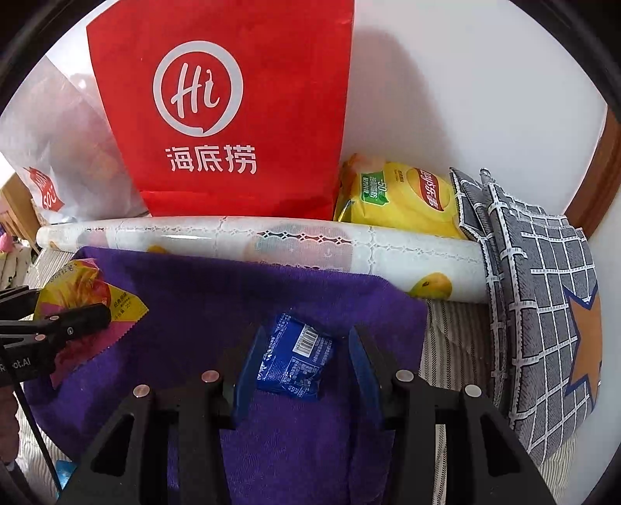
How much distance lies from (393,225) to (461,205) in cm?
10.5

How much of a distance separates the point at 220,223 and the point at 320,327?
0.117m

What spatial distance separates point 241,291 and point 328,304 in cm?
6.9

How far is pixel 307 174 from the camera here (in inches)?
7.02

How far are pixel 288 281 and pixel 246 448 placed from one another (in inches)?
5.06

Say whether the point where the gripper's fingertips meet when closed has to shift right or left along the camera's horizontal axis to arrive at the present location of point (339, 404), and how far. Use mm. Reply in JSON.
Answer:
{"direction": "right", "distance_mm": 22}

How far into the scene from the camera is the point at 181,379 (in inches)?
6.05

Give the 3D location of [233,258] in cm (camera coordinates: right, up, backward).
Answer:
(-5.7, 1.0, -18.2)

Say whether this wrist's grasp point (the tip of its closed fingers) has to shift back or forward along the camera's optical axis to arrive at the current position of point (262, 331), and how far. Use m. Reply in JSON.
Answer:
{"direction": "back", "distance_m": 0.020}

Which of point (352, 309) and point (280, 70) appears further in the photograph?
point (352, 309)

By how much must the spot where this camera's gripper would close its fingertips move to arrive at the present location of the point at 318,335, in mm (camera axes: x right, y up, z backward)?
(8, -11, -40)

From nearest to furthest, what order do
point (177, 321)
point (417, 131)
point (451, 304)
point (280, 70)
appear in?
point (280, 70) → point (177, 321) → point (451, 304) → point (417, 131)

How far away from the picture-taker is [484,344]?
0.179 m

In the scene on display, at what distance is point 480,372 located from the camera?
0.537 feet

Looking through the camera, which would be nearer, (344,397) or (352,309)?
(344,397)

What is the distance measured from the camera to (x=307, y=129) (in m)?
0.147

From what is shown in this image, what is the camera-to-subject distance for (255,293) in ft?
0.611

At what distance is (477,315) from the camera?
0.647ft

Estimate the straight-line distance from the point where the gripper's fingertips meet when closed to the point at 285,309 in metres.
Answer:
0.057

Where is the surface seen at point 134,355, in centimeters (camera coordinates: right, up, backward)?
(-15.0, -7.4, -16.0)

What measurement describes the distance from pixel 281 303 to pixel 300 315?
18 millimetres

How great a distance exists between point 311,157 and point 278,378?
0.159 m

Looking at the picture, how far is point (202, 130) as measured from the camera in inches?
6.09

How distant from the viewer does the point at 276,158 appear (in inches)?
6.69

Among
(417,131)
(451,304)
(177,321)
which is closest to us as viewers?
(177,321)

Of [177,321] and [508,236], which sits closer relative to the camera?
[508,236]

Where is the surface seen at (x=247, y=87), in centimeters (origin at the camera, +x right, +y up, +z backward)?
(-4.0, 12.4, -12.3)
